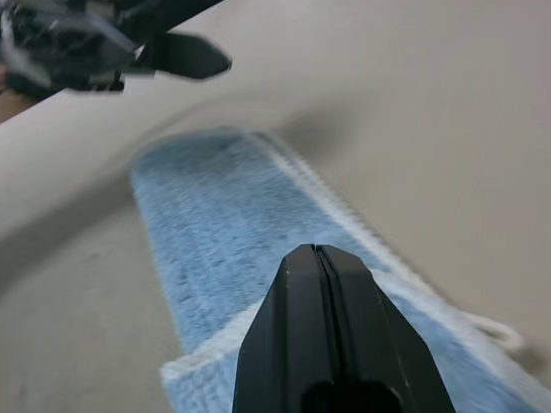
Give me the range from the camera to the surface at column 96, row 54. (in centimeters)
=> Seen from the camera, the surface at column 96, row 54 lies at a depth of 22.2 centimeters.
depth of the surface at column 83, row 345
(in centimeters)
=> The surface at column 83, row 345 has a depth from the camera of 20.0 centimeters.
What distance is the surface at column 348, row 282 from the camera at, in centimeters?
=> The surface at column 348, row 282 sits 7.4 centimeters from the camera.
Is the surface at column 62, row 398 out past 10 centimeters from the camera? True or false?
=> True.
